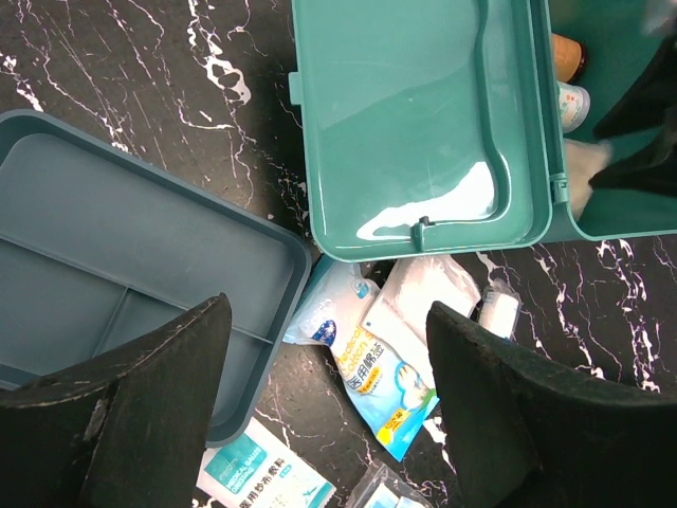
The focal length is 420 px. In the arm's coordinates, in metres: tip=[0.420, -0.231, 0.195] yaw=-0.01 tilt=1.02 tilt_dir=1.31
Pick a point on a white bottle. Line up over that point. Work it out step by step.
White bottle: pixel (574, 97)
Spot straight below the gripper: (242, 302)
Offset right in the picture ≈ 0.292 m
Offset up in the picture ≈ 0.190 m
Picture right, in the arm's axes = (cos(yaw), sin(yaw)) = (cos(-0.01), sin(-0.01)) = (1.000, -0.010)
Picture up, in the arm's axes = (-sin(yaw), cos(yaw)) = (0.010, 1.000)
Move = offset right × picture right + offset up × picture up = 0.292 × (1.000, -0.010) + 0.190 × (0.010, 1.000) = (0.294, 0.187) m
Target = tip + move = (0.420, -0.231) + (0.294, 0.187) = (0.714, -0.044) m
Distance to move = √(0.294² + 0.187²) = 0.348 m
Already lined up (within 0.02 m)? 0.348 ≥ 0.02, so no
